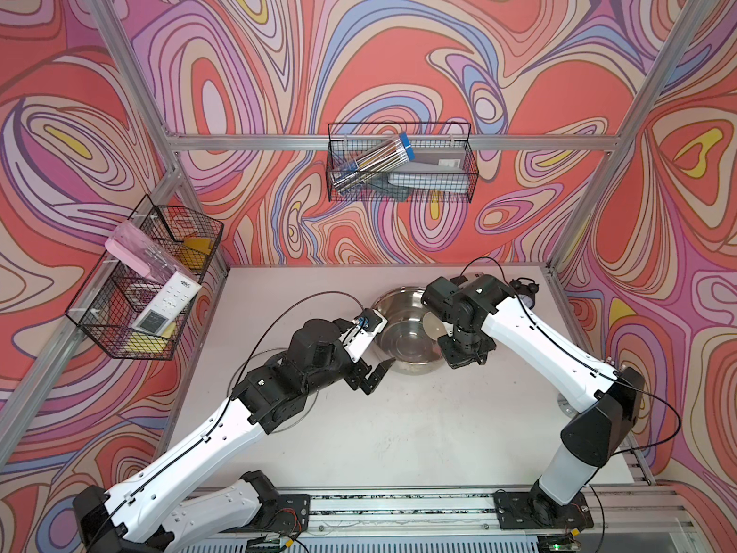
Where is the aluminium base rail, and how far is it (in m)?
(604, 525), 0.705 m
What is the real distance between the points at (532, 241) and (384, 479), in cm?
90.7
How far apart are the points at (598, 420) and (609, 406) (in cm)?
2.2
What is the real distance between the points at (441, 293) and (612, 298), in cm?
64.6
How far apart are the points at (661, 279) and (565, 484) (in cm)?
53.5
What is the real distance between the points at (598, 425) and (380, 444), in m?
0.528
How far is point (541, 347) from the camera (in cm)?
48.9
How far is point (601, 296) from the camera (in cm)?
101.1
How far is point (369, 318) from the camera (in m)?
0.570
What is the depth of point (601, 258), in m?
1.015
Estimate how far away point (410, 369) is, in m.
0.886
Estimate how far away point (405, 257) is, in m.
1.251
